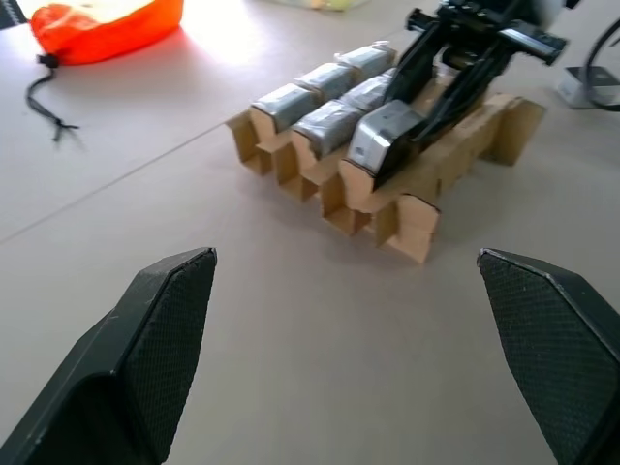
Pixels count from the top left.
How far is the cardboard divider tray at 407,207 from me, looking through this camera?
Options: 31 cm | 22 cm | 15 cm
22 cm
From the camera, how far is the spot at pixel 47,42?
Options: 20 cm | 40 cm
40 cm
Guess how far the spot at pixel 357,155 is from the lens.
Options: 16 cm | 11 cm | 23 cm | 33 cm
23 cm
